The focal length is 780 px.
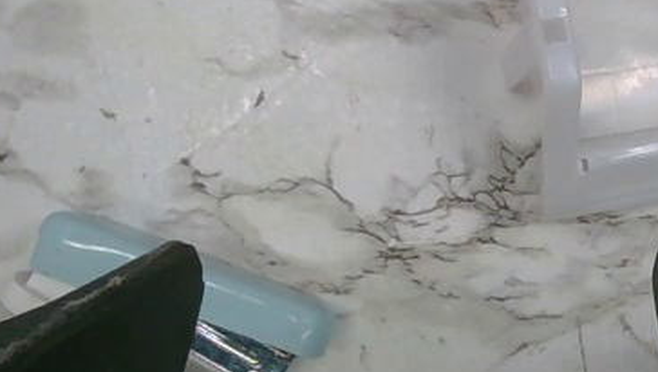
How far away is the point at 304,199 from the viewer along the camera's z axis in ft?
0.978

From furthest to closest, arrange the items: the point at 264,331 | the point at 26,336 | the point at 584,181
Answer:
the point at 264,331 → the point at 584,181 → the point at 26,336

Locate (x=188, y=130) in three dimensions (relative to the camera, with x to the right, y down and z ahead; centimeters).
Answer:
(-5.0, -2.1, 30.3)

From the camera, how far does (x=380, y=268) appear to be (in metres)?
0.295

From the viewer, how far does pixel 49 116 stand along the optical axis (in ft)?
1.010

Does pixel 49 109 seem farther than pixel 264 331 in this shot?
Yes

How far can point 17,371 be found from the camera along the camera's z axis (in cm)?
9.5

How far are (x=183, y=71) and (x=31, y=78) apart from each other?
0.180 feet

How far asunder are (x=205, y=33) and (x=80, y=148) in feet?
0.204

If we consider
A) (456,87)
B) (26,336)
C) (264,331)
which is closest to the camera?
(26,336)

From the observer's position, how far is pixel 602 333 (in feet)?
0.941

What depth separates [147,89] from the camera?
0.998 feet

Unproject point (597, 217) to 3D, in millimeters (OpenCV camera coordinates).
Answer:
(102, 12, 287)

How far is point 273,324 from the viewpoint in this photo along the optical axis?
27.1cm

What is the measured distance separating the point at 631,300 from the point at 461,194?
77 millimetres

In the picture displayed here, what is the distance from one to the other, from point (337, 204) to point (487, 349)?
0.078 metres

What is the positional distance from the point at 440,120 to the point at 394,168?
0.025m

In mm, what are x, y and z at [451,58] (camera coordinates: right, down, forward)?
(46, -48, 292)

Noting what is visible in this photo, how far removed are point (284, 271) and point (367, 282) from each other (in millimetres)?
31

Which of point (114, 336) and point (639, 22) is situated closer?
point (114, 336)

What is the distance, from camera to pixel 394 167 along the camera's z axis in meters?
0.295

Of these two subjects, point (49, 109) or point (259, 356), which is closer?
point (259, 356)

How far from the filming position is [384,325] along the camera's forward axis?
29.5 centimetres
